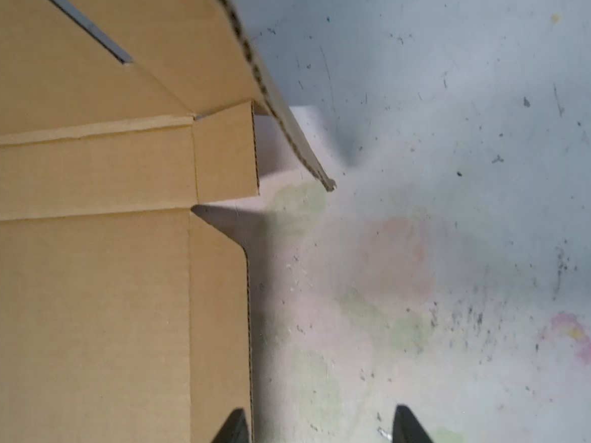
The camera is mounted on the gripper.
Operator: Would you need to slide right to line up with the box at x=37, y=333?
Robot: no
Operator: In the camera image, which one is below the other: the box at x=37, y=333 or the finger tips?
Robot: the finger tips
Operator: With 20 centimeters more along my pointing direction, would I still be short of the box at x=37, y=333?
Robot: no
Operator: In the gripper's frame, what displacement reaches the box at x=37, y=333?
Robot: left 17.3 centimeters, down 6.2 centimeters and forward 9.8 centimeters
